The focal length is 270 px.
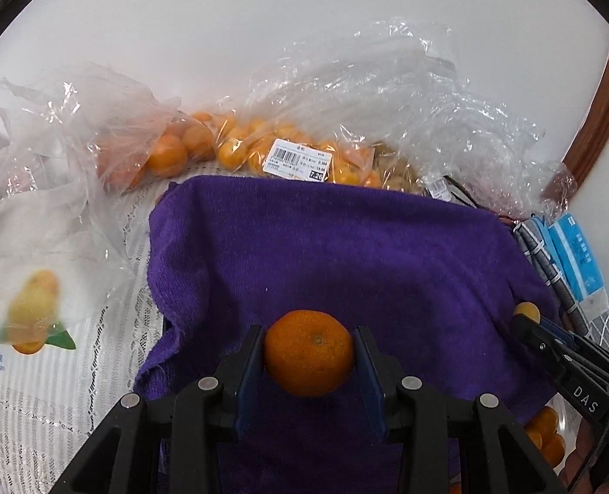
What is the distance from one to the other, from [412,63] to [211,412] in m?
0.377

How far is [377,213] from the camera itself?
0.223 meters

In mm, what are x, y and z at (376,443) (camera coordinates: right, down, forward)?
(40, 108, 114)

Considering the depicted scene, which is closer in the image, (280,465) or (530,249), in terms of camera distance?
(280,465)

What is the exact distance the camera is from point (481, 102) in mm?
295

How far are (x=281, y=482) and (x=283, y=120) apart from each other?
11.65 inches

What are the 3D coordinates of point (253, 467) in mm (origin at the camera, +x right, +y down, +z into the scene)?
(-25, 105, 94)

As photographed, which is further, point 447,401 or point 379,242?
point 379,242

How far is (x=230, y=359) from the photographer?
89 millimetres

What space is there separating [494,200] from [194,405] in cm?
39.1

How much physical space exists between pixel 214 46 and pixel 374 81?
0.616 ft

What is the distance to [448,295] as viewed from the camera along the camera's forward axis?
7.89 inches

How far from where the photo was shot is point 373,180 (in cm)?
24.9

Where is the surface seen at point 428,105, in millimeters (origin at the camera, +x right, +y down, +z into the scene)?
(155, -184, 280)

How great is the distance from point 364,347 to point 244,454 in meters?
0.080

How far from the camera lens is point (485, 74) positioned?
0.268 meters

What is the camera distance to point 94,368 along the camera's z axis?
0.106 meters

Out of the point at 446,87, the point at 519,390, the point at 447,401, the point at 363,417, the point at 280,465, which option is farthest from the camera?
the point at 446,87

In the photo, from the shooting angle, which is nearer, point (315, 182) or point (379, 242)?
point (315, 182)

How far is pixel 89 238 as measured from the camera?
0.159m

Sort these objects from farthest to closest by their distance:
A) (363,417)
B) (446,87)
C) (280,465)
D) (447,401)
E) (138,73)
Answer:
(446,87)
(138,73)
(363,417)
(280,465)
(447,401)

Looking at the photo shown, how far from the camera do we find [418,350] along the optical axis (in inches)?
6.27

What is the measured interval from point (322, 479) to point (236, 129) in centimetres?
28.9
